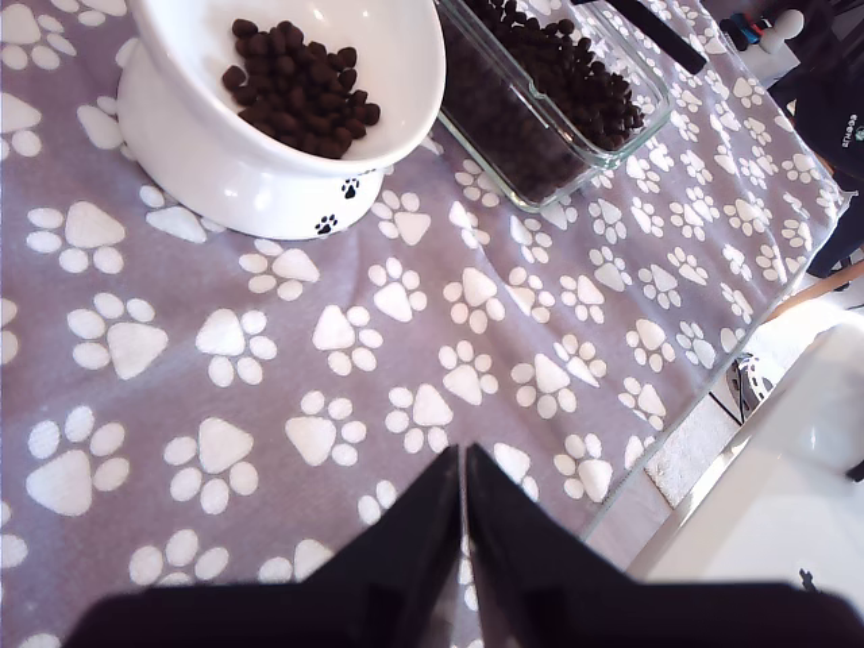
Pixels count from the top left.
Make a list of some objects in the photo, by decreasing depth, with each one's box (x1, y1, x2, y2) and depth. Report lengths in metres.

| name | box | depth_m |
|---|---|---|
| brown kibble | [338, 47, 358, 68] | 0.278 |
| brown kibble | [339, 69, 358, 90] | 0.273 |
| brown kibble | [364, 103, 381, 126] | 0.270 |
| brown kibble | [344, 119, 366, 139] | 0.264 |
| brown kibble | [309, 62, 336, 85] | 0.261 |
| brown kibble | [286, 26, 305, 51] | 0.259 |
| brown kibble | [317, 93, 344, 112] | 0.259 |
| brown kibble | [333, 127, 354, 148] | 0.255 |
| brown kibble | [270, 27, 286, 55] | 0.253 |
| brown kibble | [274, 55, 296, 77] | 0.252 |
| brown kibble | [244, 57, 270, 76] | 0.251 |
| brown kibble | [248, 32, 270, 57] | 0.250 |
| brown kibble | [232, 19, 259, 38] | 0.250 |
| brown kibble | [234, 85, 258, 107] | 0.245 |
| brown kibble | [223, 65, 246, 90] | 0.244 |
| brown kibble | [270, 112, 298, 132] | 0.242 |
| white pet bowl | [117, 0, 446, 239] | 0.226 |

